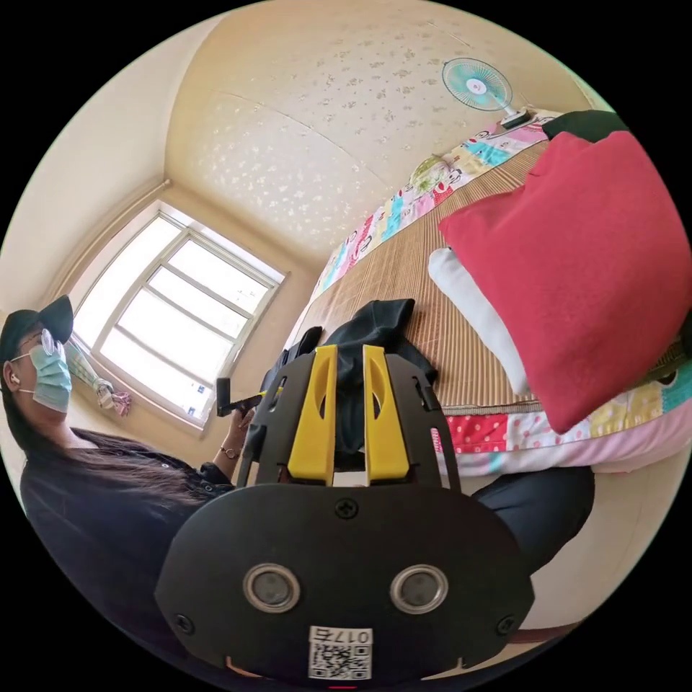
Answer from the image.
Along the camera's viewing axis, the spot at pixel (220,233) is 2064 mm out.
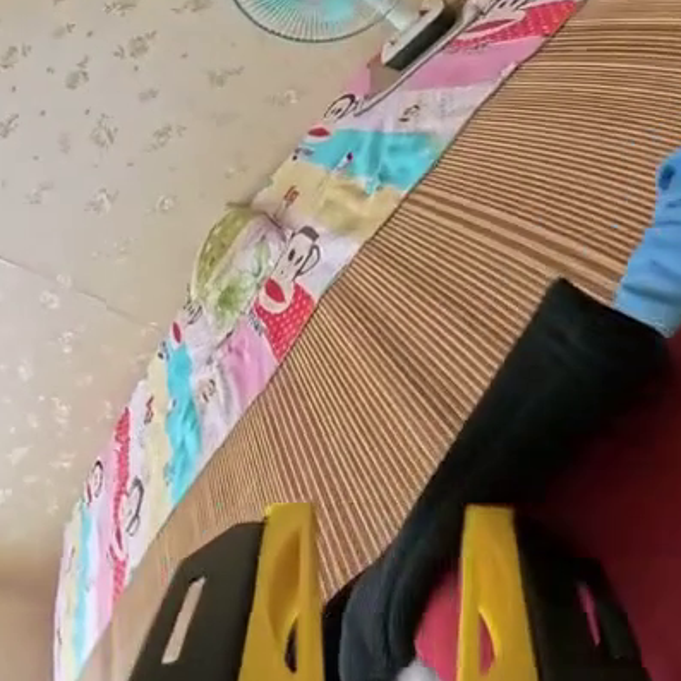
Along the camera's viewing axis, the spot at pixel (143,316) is 1693 mm out.
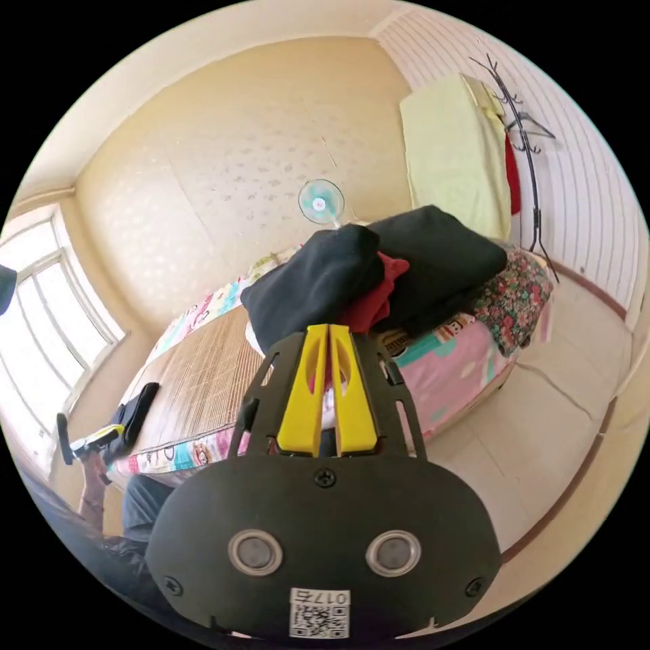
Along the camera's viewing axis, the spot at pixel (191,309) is 1989 mm out.
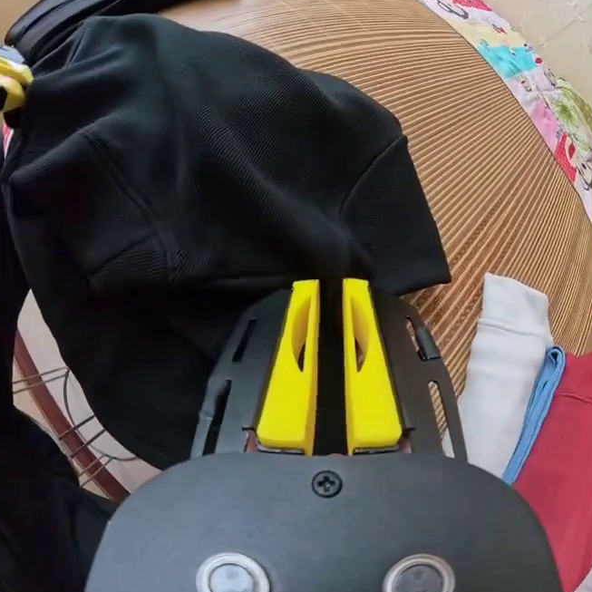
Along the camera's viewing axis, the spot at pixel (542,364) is 209 mm out.
